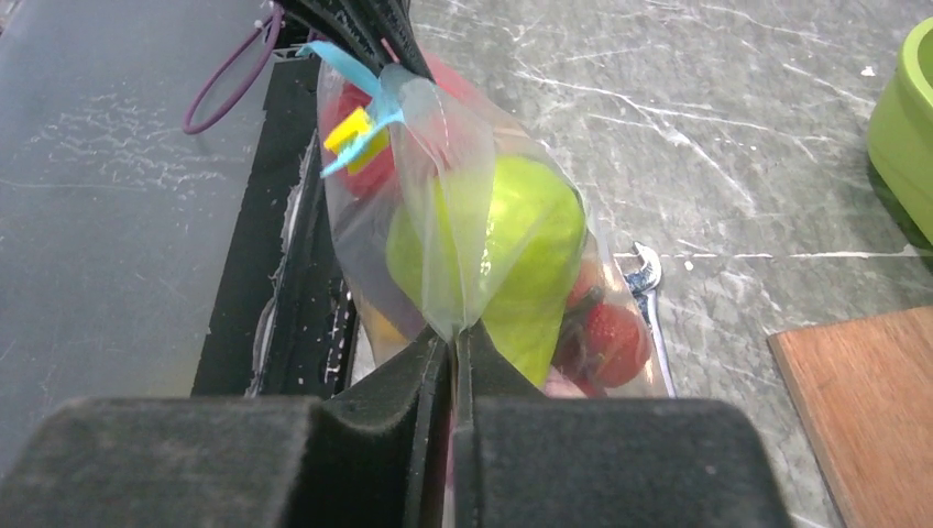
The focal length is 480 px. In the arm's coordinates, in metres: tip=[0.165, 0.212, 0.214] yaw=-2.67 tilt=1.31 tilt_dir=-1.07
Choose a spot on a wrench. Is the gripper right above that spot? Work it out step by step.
Wrench: at (643, 281)
Spot straight below the gripper: (456, 321)
Error right in the picture ≈ 0.110 m
Error up in the picture ≈ 0.092 m
Picture right, in the arm's axes = (cos(yaw), sin(yaw)) = (cos(-2.67), sin(-2.67)) = (-0.891, -0.454)
Picture up, in the arm's axes = (-sin(yaw), cos(yaw)) = (0.454, -0.891)
Move = error right · picture right + error up · picture up = 0.110 · (-0.891, -0.454) + 0.092 · (0.454, -0.891) = (-0.056, -0.132) m
Goal = tip + move = (0.165, 0.212) + (-0.056, -0.132) = (0.109, 0.080) m
Distance to move = √((-0.056)² + (-0.132)²) = 0.143 m
Lined up (within 0.02 m)? 0.143 ≥ 0.02, so no
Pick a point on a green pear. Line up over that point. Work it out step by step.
Green pear: at (533, 198)
Spot straight below the gripper: (456, 321)
Error right in the picture ≈ 0.025 m
Error up in the picture ≈ 0.041 m
Picture right, in the arm's axes = (cos(yaw), sin(yaw)) = (cos(-2.67), sin(-2.67)) = (-0.891, -0.454)
Picture up, in the arm's axes = (-sin(yaw), cos(yaw)) = (0.454, -0.891)
Move = error right · picture right + error up · picture up = 0.025 · (-0.891, -0.454) + 0.041 · (0.454, -0.891) = (-0.004, -0.048) m
Goal = tip + move = (0.165, 0.212) + (-0.004, -0.048) = (0.161, 0.164) m
Distance to move = √((-0.004)² + (-0.048)²) = 0.048 m
Lined up before moving (within 0.02 m)? 0.048 ≥ 0.02, so no
